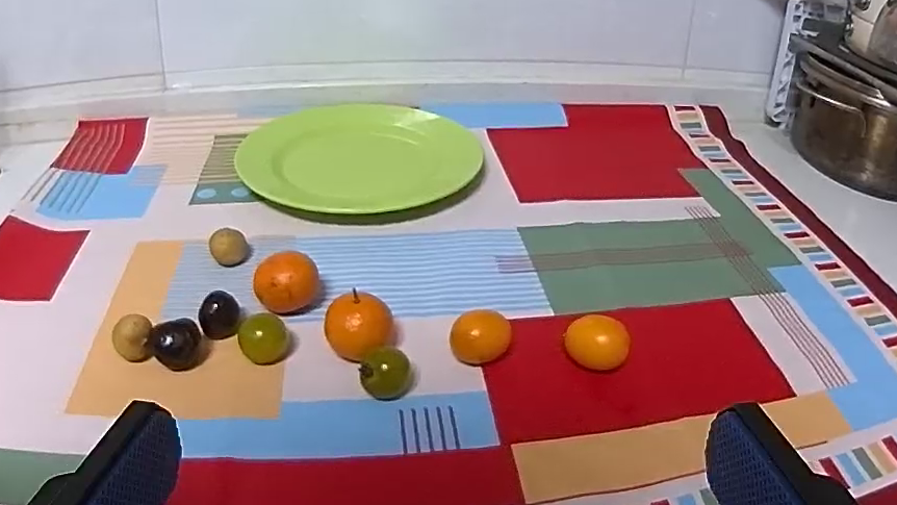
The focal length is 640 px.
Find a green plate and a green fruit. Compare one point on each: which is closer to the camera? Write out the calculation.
Green plate: pixel (327, 159), depth ≈ 57.5 cm
Green fruit: pixel (263, 337), depth ≈ 34.5 cm
Compare the depths: 34.5 < 57.5
Closer: green fruit
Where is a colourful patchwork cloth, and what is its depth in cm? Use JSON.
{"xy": [529, 498], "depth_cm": 28.1}
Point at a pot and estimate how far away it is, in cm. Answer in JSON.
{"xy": [852, 131], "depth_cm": 56.8}
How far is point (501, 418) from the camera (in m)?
0.326
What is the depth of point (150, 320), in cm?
37.9
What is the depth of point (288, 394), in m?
0.333
